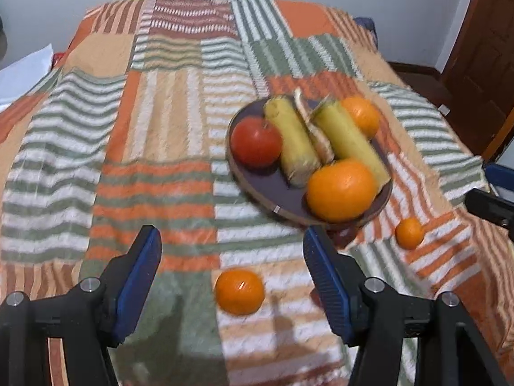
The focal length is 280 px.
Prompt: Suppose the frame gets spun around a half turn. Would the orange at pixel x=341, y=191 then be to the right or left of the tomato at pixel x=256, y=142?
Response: Left.

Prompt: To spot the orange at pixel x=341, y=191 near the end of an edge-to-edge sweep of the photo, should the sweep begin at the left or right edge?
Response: Left.

